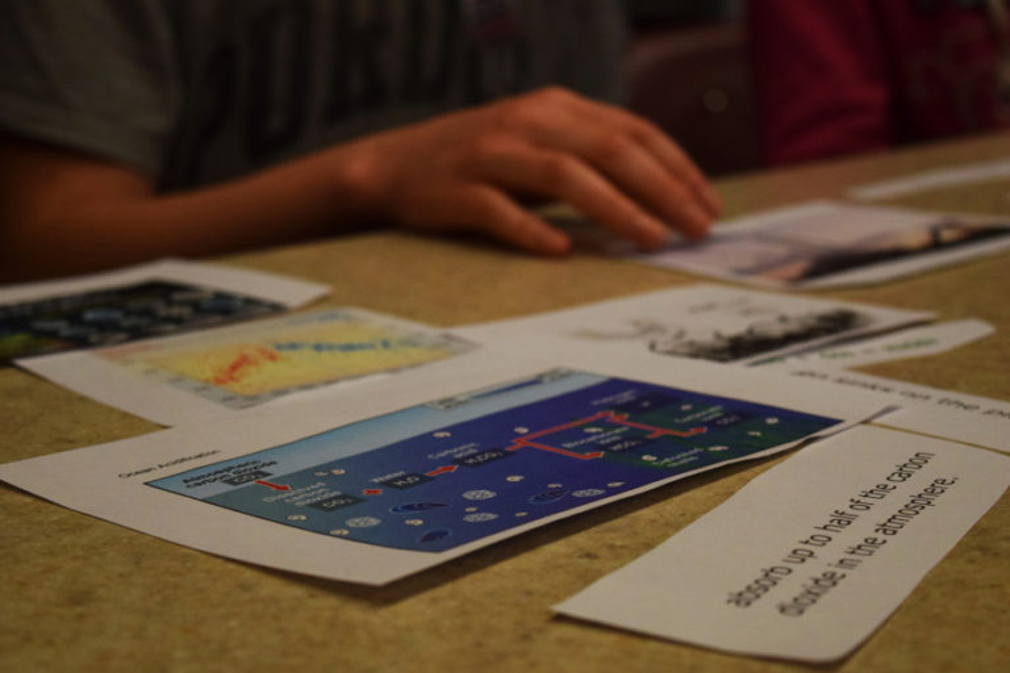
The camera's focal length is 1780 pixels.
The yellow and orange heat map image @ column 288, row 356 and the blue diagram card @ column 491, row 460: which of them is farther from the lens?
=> The yellow and orange heat map image.
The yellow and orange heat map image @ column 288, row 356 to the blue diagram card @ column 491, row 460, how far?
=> 99 mm.
